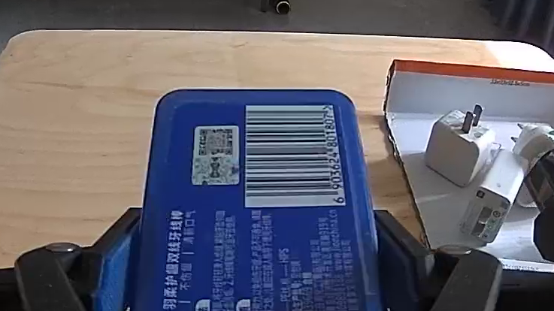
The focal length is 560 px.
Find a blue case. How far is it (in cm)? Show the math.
Position in the image: (258, 226)
Edges: (140, 236), (376, 234)
Size in pixels = √((376 - 140)² + (236 - 234)²) = 236 px
Real size ≈ 5.1 cm
Depth = focal length · real size / size in pixels = 560 · 5.1 / 236 = 12.1 cm
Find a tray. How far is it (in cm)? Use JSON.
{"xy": [502, 80], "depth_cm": 42.5}
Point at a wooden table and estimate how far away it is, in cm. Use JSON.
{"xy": [83, 137], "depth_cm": 38.6}
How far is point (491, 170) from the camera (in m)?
0.324
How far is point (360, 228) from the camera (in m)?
0.119
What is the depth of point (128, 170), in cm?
36.2
